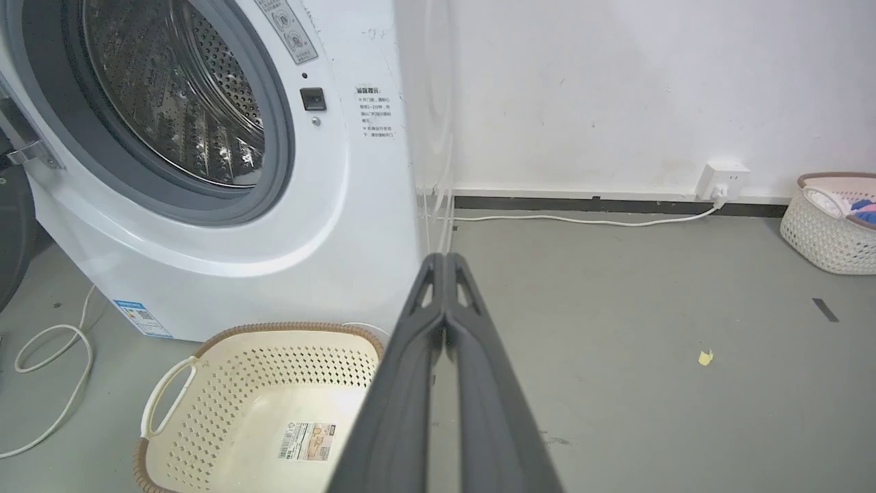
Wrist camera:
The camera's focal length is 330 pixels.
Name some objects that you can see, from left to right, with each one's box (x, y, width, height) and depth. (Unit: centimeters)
- white washing machine: [0, 0, 453, 342], 58.1 cm
- beige plastic laundry basket: [133, 323, 250, 170], 56.9 cm
- white wall socket: [696, 160, 55, 41], 81.0 cm

